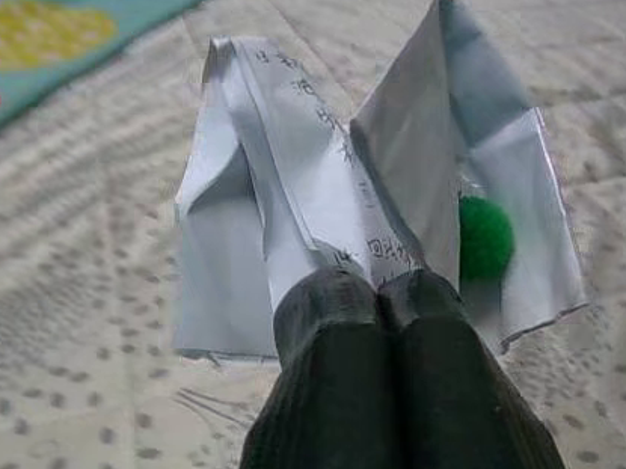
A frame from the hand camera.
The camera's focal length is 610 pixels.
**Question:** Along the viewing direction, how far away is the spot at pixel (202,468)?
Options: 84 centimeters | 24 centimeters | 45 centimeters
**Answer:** 24 centimeters

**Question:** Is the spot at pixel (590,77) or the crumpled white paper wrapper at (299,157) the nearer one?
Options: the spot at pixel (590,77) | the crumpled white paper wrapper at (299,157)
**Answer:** the crumpled white paper wrapper at (299,157)

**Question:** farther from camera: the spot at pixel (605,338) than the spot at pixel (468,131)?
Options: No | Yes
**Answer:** Yes

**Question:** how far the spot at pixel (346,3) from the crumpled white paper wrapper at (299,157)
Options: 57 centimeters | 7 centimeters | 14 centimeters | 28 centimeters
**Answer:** 57 centimeters

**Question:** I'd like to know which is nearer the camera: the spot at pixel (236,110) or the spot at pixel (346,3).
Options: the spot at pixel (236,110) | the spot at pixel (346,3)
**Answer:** the spot at pixel (236,110)

